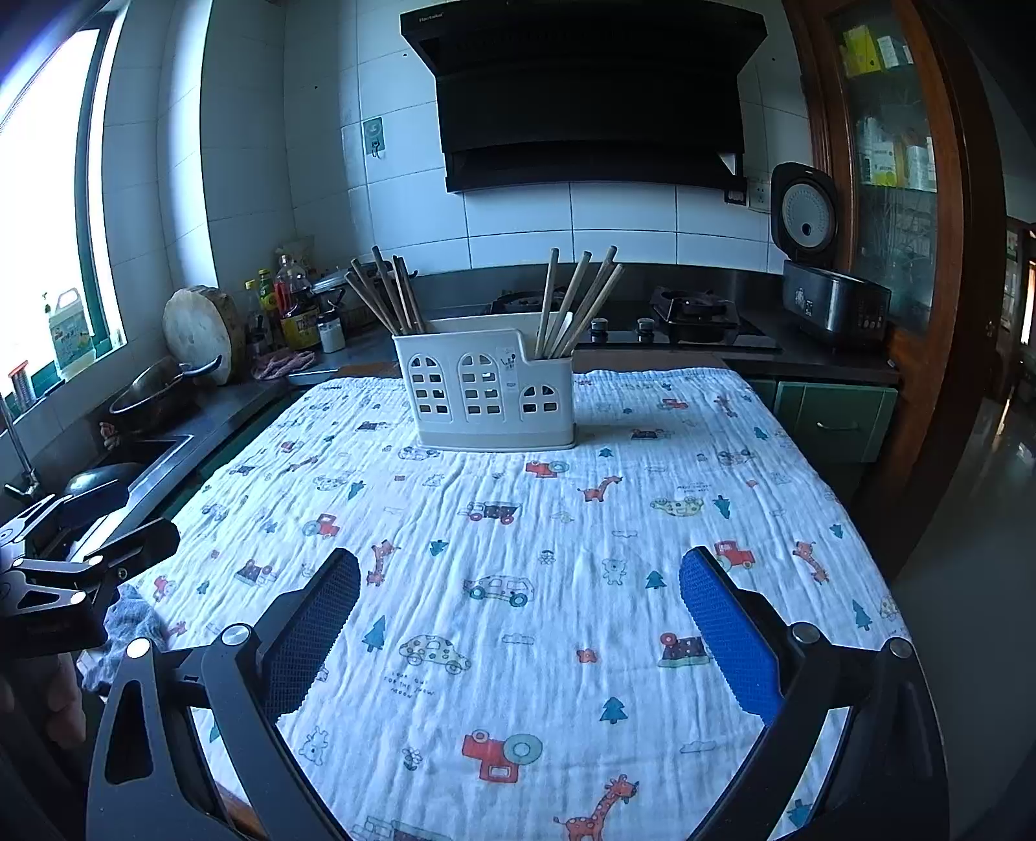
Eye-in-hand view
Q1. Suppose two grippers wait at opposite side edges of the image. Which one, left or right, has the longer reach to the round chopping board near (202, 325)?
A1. Right

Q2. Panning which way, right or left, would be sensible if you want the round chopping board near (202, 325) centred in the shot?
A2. Left

